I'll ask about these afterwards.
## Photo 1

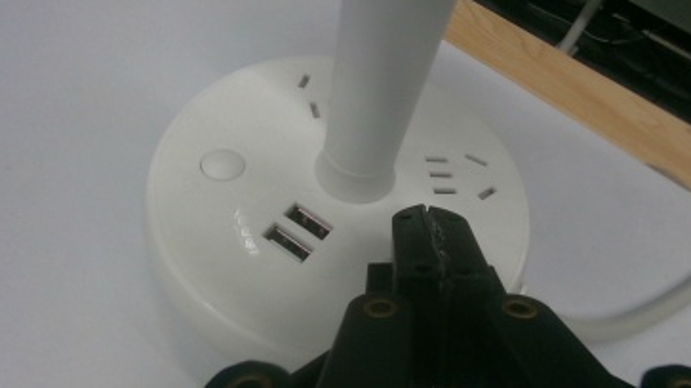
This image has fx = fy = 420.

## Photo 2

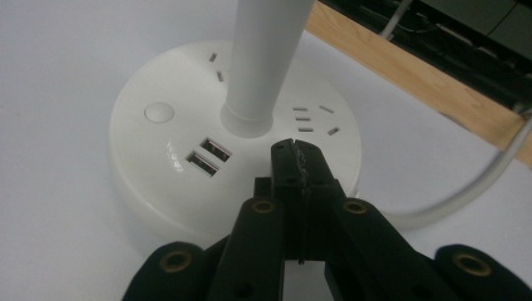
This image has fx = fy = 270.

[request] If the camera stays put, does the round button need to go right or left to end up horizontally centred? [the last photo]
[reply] right
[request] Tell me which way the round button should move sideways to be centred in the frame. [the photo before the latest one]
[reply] right
